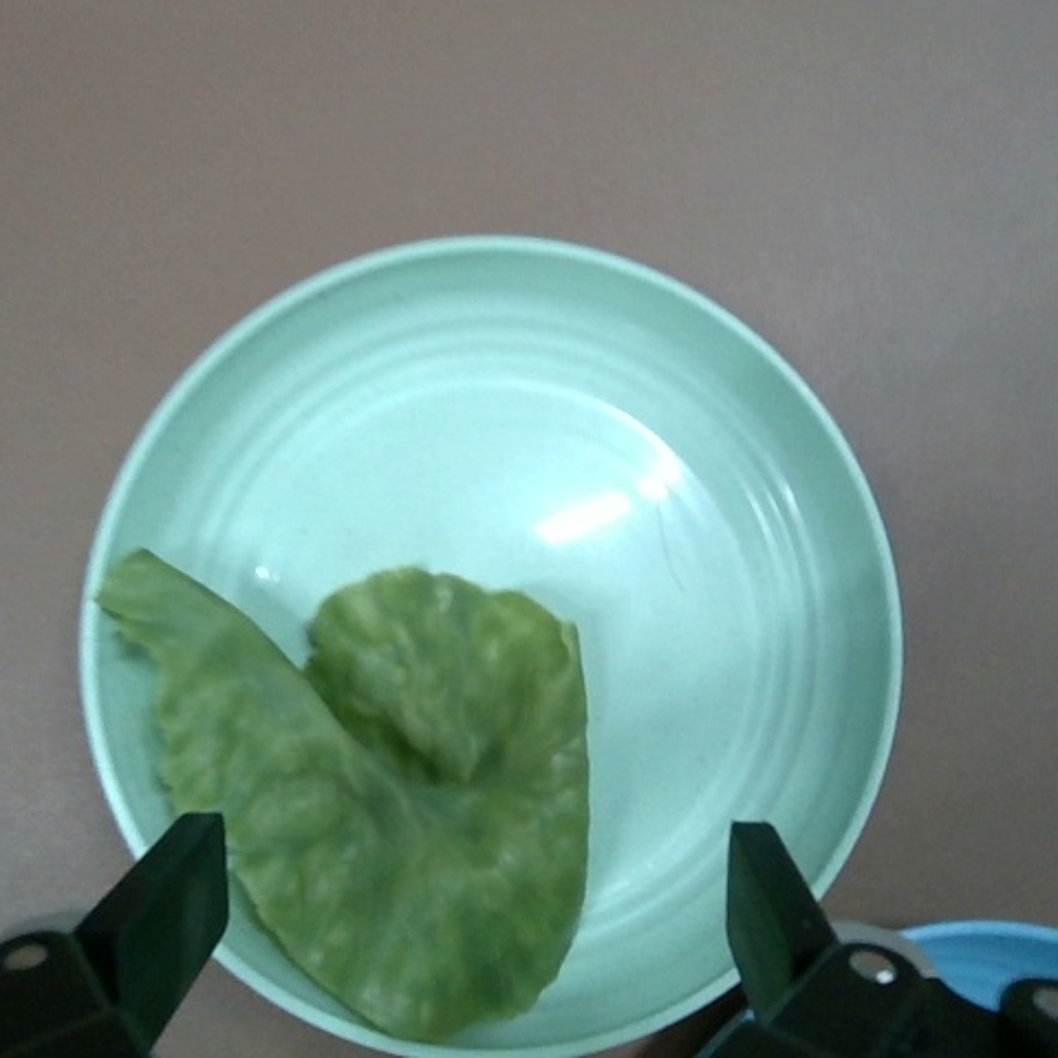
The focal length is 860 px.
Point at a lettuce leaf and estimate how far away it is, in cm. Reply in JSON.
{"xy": [400, 781], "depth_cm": 22.0}
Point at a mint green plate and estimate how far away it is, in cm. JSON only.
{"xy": [536, 417], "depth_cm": 24.8}
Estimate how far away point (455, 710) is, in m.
0.224
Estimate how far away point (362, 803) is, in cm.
21.3
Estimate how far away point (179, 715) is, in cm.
20.6
